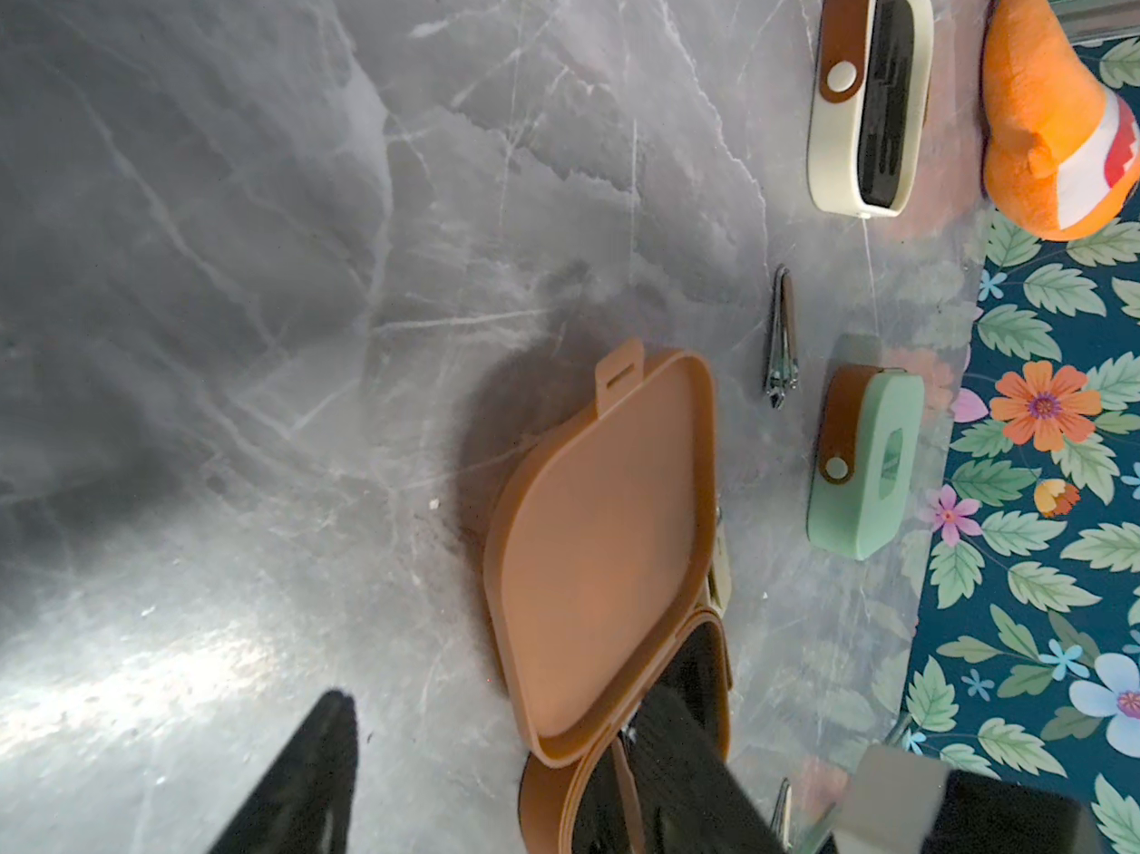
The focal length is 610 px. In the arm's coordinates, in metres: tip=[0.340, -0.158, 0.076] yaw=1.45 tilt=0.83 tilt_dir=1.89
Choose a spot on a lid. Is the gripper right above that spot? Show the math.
Lid: pixel (600, 532)
Where the gripper would land: (320, 583)
Error right in the picture ≈ 0.085 m
Error up in the picture ≈ -0.009 m (measured parallel to the ground, though from here the point appears above the landing spot)
Picture right, in the arm's axes = (cos(yaw), sin(yaw)) = (cos(1.45), sin(1.45)) = (0.121, 0.993)
Picture up, in the arm's axes = (-sin(yaw), cos(yaw)) = (-0.993, 0.121)
Move = error right × picture right + error up × picture up = 0.085 × (0.121, 0.993) + (-0.009) × (-0.993, 0.121) = (0.019, 0.083) m
Target = tip + move = (0.340, -0.158) + (0.019, 0.083) = (0.359, -0.075) m
Distance to move = √(0.019² + 0.083²) = 0.085 m
Lined up (within 0.02 m)? 0.085 ≥ 0.02, so no
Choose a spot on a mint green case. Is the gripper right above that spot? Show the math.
Mint green case: pixel (860, 509)
Where the gripper would land: (320, 583)
Error right in the picture ≈ 0.315 m
Error up in the picture ≈ -0.059 m (measured parallel to the ground, though from here the point appears above the landing spot)
Picture right, in the arm's axes = (cos(yaw), sin(yaw)) = (cos(1.45), sin(1.45)) = (0.121, 0.993)
Picture up, in the arm's axes = (-sin(yaw), cos(yaw)) = (-0.993, 0.121)
Move = error right × picture right + error up × picture up = 0.315 × (0.121, 0.993) + (-0.059) × (-0.993, 0.121) = (0.097, 0.306) m
Target = tip + move = (0.340, -0.158) + (0.097, 0.306) = (0.437, 0.148) m
Distance to move = √(0.097² + 0.306²) = 0.321 m
Lined up (within 0.02 m)? 0.321 ≥ 0.02, so no
